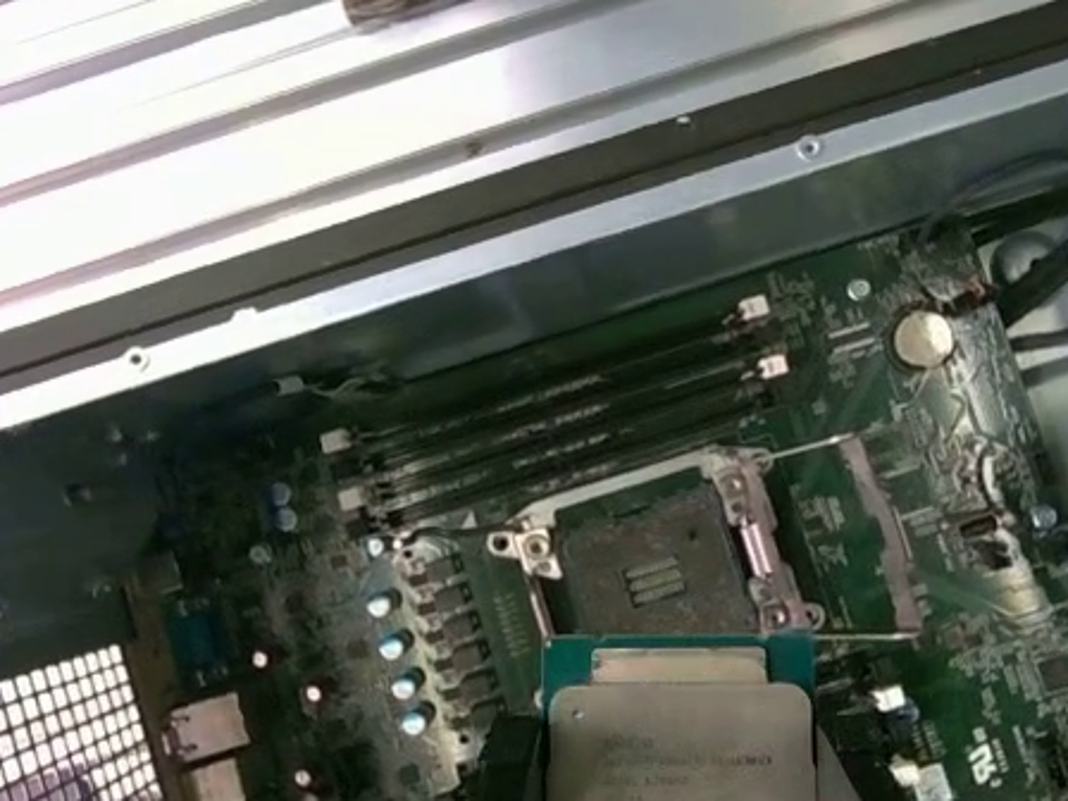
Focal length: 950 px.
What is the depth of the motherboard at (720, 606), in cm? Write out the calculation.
True size ≈ 28.0 cm
Endpoints: (245, 720), (1061, 525)
Size in pixels = sqrt((1061 - 245)^2 + (720 - 525)^2) = 839 px
Distance = focal length * true size / size in pixels = 950 * 28.0 / 839 = 31.7 cm
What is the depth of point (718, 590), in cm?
32.0
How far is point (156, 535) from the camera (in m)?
0.313
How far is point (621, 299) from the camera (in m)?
0.313
